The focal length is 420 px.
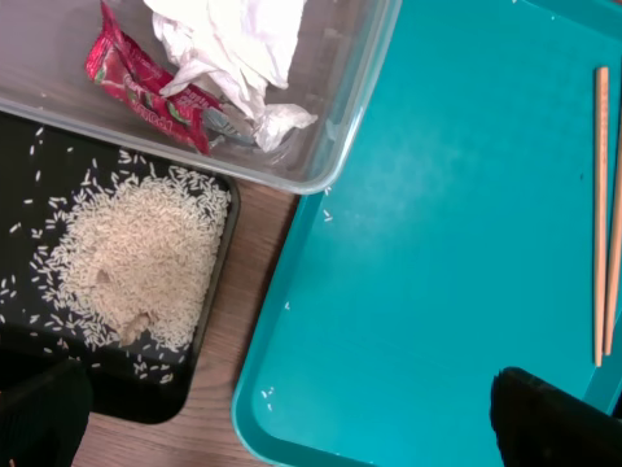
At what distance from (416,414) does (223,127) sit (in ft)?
0.90

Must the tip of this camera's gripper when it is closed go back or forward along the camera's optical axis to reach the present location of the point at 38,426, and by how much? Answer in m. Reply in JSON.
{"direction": "back", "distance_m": 0.021}

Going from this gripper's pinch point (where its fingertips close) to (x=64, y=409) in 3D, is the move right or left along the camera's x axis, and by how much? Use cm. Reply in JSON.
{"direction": "left", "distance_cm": 4.5}

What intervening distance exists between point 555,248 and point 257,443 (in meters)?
0.28

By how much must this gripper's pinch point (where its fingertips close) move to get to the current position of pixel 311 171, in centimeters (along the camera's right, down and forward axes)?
(0.5, -7.6, 19.6)

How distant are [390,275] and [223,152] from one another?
15.8 cm

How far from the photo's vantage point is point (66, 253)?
0.30 metres

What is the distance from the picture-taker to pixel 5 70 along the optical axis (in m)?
0.28

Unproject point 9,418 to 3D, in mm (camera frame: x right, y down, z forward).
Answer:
(-50, 30, 66)

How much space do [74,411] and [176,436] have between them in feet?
0.93

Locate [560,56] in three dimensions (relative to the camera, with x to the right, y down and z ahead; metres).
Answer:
(0.190, -0.135, 0.326)

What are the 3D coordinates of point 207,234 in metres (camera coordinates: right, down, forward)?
(-0.077, 0.001, 0.311)

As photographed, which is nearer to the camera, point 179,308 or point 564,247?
point 179,308

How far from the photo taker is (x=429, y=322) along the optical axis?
34.2cm

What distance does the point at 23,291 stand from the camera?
0.30m

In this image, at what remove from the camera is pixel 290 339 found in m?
0.33

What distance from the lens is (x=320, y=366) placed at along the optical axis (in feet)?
1.10

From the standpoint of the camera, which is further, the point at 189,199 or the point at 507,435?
the point at 189,199

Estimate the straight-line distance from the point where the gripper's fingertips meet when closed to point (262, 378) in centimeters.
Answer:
25.3

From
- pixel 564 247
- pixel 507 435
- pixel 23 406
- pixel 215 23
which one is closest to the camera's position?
pixel 23 406

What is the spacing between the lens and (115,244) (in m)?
0.30

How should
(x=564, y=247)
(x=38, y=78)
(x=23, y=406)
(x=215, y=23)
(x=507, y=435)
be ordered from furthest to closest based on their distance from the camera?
(x=564, y=247) > (x=38, y=78) > (x=215, y=23) > (x=507, y=435) > (x=23, y=406)

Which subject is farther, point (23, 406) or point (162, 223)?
point (162, 223)

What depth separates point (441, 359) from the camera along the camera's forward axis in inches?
13.68

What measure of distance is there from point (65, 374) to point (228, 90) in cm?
19.8

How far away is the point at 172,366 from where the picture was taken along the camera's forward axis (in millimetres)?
323

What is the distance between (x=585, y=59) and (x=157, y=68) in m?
0.32
